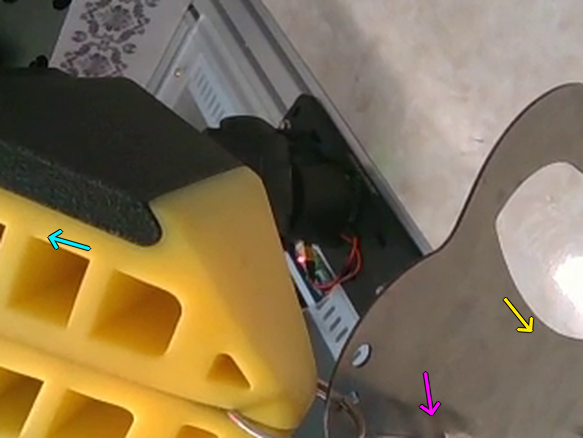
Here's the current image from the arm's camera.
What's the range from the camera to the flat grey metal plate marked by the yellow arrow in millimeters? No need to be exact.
approximately 146 mm
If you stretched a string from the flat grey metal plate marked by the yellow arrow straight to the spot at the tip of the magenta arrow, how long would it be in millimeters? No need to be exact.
approximately 29 mm
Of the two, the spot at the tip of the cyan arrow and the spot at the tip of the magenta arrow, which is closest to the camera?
the spot at the tip of the cyan arrow
